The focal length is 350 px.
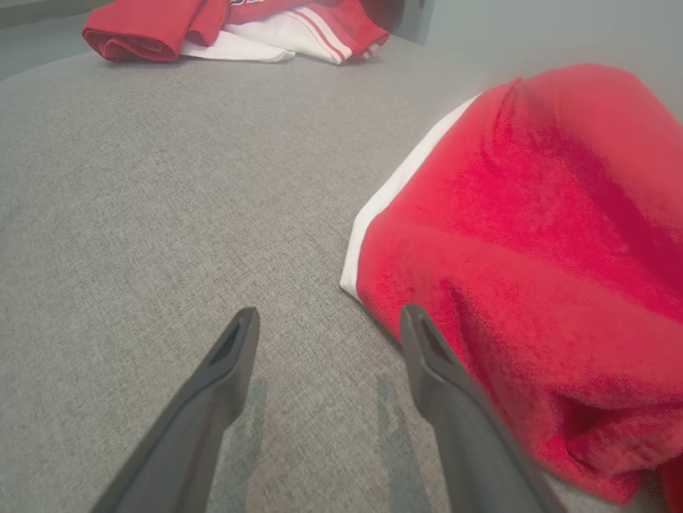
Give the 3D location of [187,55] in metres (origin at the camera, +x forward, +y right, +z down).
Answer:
(0.333, -0.144, -0.188)

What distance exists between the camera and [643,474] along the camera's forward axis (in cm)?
10.3

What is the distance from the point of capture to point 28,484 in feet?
0.374

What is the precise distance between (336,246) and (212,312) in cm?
6.5

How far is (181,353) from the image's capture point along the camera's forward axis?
13.7cm

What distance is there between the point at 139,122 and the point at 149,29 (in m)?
0.110

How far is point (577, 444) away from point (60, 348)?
0.196 metres

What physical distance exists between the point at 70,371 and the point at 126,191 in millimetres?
109

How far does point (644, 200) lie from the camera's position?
143 millimetres

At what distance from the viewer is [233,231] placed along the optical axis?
17.7cm

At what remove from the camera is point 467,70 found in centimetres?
34.6

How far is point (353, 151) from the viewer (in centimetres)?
22.5

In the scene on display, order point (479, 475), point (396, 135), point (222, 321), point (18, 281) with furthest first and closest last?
point (396, 135)
point (18, 281)
point (222, 321)
point (479, 475)

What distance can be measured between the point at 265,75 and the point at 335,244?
0.690ft

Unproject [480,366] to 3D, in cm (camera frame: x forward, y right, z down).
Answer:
(10.6, 4.2, 3.3)

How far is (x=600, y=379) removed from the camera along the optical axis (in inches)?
3.23

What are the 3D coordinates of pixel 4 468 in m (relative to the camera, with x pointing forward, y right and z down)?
(0.119, -0.131, 0.082)

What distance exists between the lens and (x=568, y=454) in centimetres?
9.7

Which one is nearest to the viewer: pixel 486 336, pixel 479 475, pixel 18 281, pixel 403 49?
pixel 479 475

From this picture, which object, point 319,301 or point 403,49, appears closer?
point 319,301

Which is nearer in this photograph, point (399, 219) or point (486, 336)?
point (486, 336)

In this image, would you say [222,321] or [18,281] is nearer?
[222,321]

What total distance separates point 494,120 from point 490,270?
0.462ft
